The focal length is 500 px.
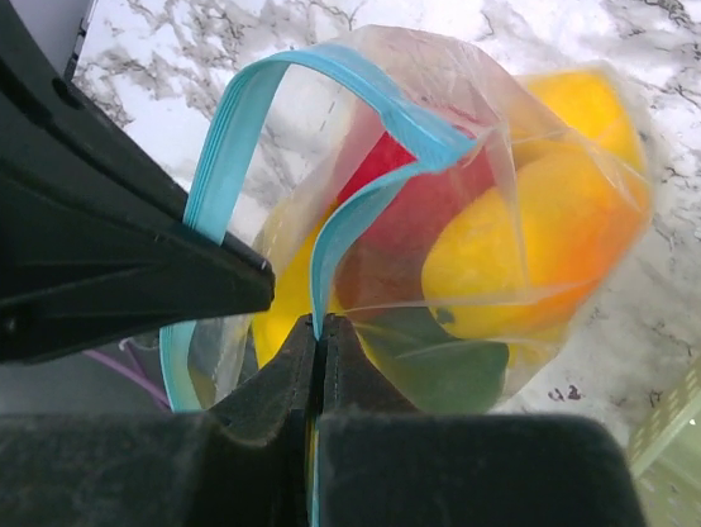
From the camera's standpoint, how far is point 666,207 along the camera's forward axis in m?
0.284

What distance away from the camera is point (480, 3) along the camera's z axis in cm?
32.3

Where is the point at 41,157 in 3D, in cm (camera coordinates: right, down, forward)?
(-7.0, -2.4, 11.0)

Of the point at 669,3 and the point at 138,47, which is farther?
the point at 138,47

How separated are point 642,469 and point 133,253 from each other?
0.238m

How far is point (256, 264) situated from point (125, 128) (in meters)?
0.437

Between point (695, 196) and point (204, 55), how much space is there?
401 mm

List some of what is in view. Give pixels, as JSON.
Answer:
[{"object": "zipper", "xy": [238, 131]}]

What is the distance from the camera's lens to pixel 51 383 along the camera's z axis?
64.1 centimetres

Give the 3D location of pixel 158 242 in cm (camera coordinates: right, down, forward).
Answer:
(-5.1, -0.6, 13.2)

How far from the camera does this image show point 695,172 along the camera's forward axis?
27.5 cm

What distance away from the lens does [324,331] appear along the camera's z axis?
0.125 metres

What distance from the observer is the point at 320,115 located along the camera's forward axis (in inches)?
15.50

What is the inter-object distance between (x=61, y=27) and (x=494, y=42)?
1.642ft

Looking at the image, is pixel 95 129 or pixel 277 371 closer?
pixel 277 371

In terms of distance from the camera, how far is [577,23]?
296 millimetres

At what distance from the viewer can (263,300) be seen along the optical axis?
0.159 meters
